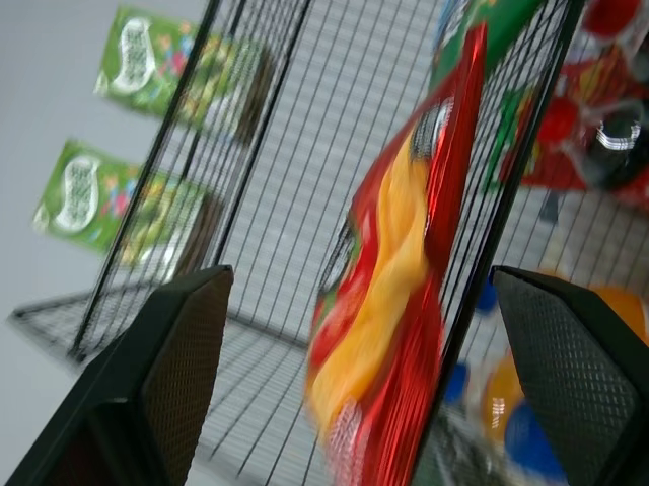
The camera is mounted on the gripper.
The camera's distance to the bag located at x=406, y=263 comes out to 4.2 in.
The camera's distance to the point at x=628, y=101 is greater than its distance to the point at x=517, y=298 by 5.1 in.
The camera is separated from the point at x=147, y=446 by 2.5 in.
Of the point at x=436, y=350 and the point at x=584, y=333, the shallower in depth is the point at x=584, y=333.
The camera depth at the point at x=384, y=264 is 4.6 in.
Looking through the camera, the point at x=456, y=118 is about 3.9 in away.
